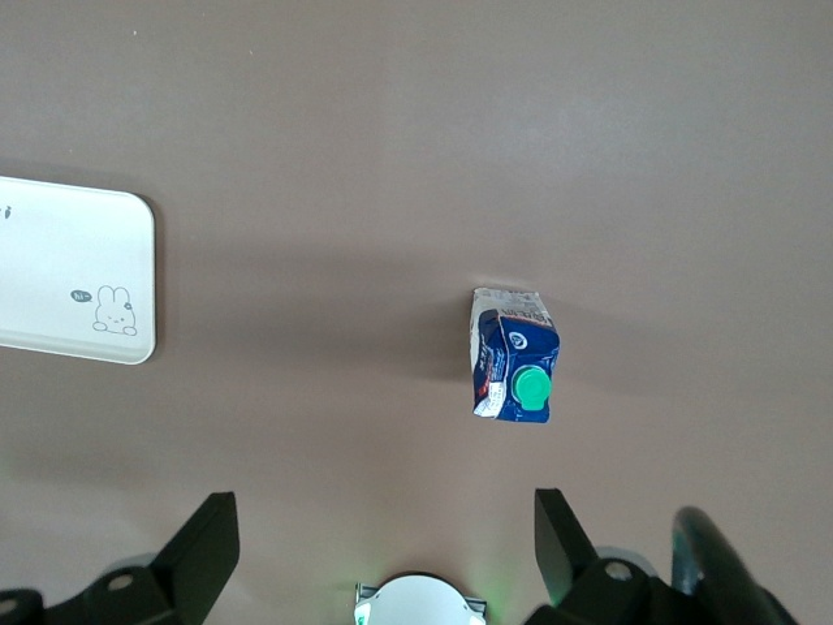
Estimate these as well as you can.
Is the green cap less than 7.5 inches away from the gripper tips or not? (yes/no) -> no
